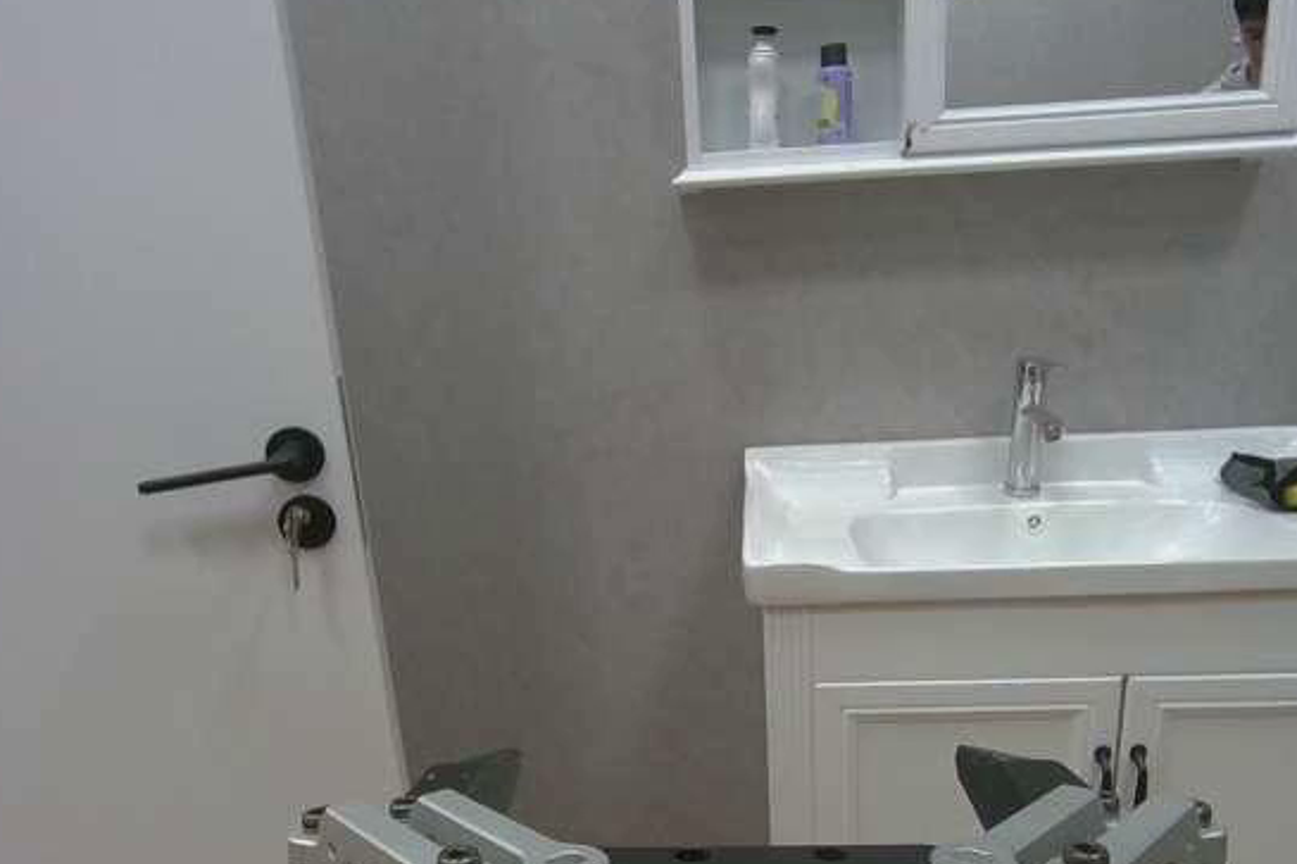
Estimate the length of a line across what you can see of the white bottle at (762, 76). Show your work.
Physical span: about 15.2 cm
Edge pixels: (762, 27), (764, 148)
Span in the image = sqrt((764 - 762)^2 + (148 - 27)^2) = 121 px
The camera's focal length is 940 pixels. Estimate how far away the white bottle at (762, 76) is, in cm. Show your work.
Distance = focal length * physical span / span in the image = 940 * 15.2 / 121 = 118.1 cm
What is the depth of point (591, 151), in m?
1.29
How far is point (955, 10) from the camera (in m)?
1.14
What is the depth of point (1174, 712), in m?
1.00
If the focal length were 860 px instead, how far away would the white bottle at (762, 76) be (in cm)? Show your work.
Distance = focal length * physical span / span in the image = 860 * 15.2 / 121 = 108.0 cm
